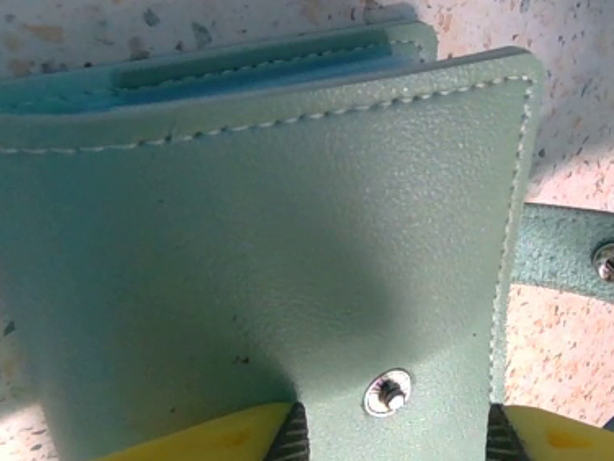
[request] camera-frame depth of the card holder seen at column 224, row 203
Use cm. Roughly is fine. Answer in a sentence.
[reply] Looking through the camera, the card holder seen at column 224, row 203 is about 8 cm away.
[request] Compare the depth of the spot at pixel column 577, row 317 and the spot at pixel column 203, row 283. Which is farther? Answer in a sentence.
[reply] Of the spot at pixel column 577, row 317 and the spot at pixel column 203, row 283, the more distant from the viewpoint is the spot at pixel column 577, row 317.
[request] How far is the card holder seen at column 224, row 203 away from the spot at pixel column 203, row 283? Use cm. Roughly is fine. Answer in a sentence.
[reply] Going straight from the card holder seen at column 224, row 203 to the spot at pixel column 203, row 283 covers 1 cm.
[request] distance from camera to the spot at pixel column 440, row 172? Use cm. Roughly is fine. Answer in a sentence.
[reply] The range from the camera to the spot at pixel column 440, row 172 is 9 cm.
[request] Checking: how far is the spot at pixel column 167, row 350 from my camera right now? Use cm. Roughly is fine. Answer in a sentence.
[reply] The camera depth at the spot at pixel column 167, row 350 is 9 cm.
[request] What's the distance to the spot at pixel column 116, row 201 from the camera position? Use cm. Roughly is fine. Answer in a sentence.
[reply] From where the picture was taken, the spot at pixel column 116, row 201 is about 8 cm away.
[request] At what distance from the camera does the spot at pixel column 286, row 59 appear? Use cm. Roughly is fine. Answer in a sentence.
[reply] The camera is separated from the spot at pixel column 286, row 59 by 10 cm.
